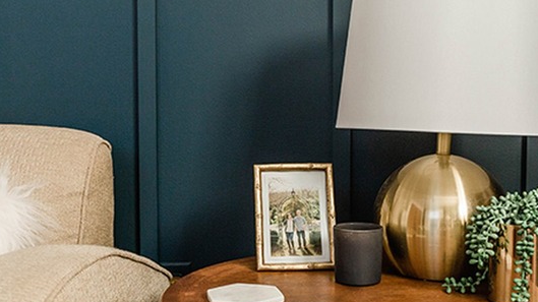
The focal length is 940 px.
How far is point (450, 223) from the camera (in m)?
1.78
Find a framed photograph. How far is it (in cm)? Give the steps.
Position in the image: (294, 216)
Edges: (294, 164), (295, 268)
Size in the image = √((295 - 294)² + (268 - 164)²) = 104 px
Physical size ≈ 21.7 cm
Distance = focal length · physical size / size in the image = 940 · 21.7 / 104 = 196.1 cm
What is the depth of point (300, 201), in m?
1.95
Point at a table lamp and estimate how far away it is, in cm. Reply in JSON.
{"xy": [446, 91], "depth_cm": 167.6}
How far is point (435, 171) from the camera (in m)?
1.84
